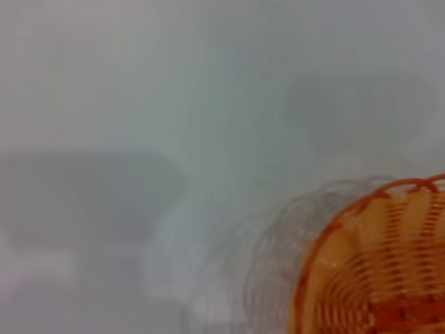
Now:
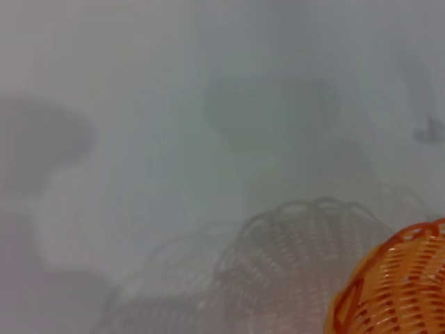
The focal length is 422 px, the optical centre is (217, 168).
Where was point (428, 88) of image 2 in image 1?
out of view
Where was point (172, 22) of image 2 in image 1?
out of view
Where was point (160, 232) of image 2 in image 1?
[364, 149]
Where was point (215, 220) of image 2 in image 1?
[406, 138]
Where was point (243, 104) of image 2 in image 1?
[408, 39]
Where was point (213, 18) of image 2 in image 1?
out of view
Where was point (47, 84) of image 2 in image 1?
[260, 46]
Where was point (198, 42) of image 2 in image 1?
out of view
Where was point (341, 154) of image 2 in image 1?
out of view
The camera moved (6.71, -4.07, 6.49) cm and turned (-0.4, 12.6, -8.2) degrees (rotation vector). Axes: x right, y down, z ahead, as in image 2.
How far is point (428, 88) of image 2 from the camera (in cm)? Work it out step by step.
Same point in image 1: out of view, so can't triangulate
Estimated depth ≈ 39.9 cm
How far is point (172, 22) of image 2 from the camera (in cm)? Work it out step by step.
Same point in image 1: out of view, so can't triangulate
Estimated depth ≈ 27.5 cm
